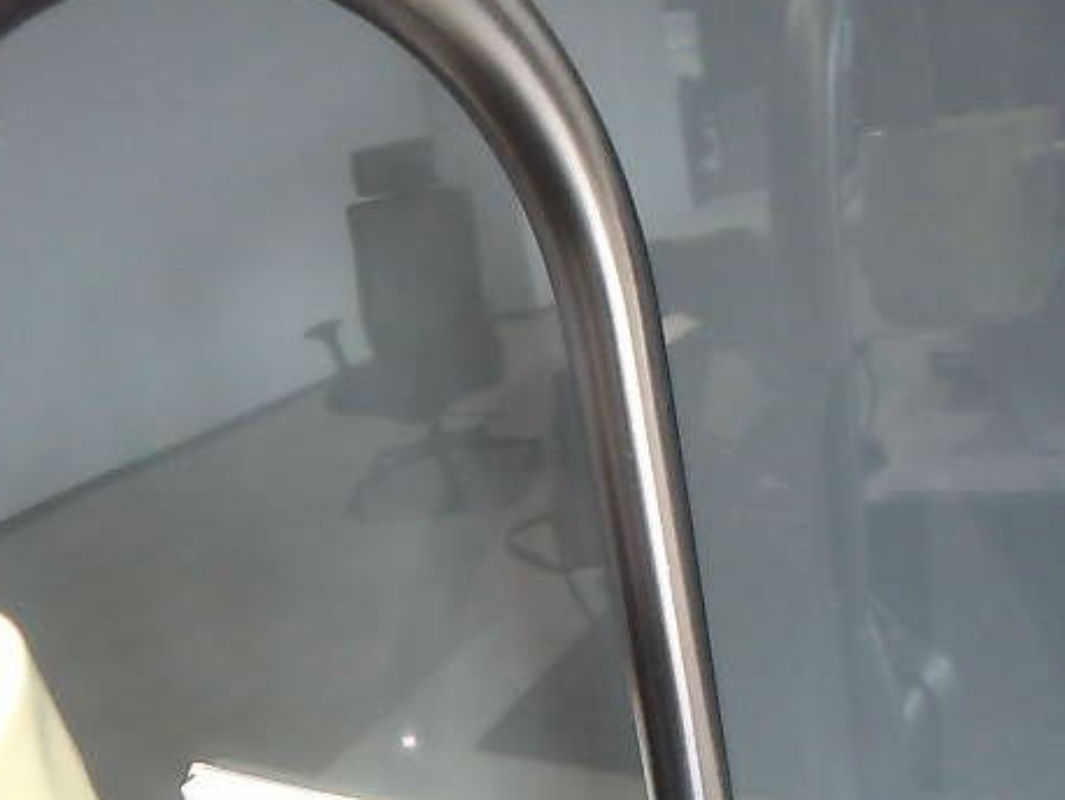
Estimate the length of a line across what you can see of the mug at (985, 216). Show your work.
Physical span ≈ 5.3 cm
Edges: (973, 112), (998, 322)
Apparent span = √((998 − 973)² + (322 − 112)²) = 211 px
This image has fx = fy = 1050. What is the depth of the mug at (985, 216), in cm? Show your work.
Depth = focal length × physical span ÷ apparent span = 1050 × 5.3 ÷ 211 = 26.4 cm
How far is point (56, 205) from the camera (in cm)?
43.6
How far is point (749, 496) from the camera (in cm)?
33.5
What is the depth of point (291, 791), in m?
0.53
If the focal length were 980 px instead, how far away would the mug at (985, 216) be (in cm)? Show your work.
Depth = focal length × physical span ÷ apparent span = 980 × 5.3 ÷ 211 = 24.6 cm
